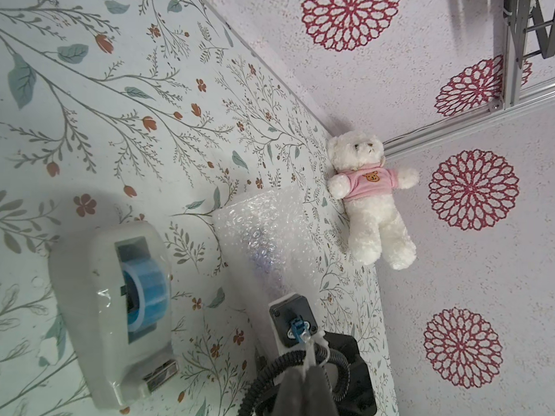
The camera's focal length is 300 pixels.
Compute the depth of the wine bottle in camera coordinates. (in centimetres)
34.7 cm

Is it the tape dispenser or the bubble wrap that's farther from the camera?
the bubble wrap

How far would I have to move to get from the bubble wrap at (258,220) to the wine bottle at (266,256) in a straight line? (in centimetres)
4.1 cm

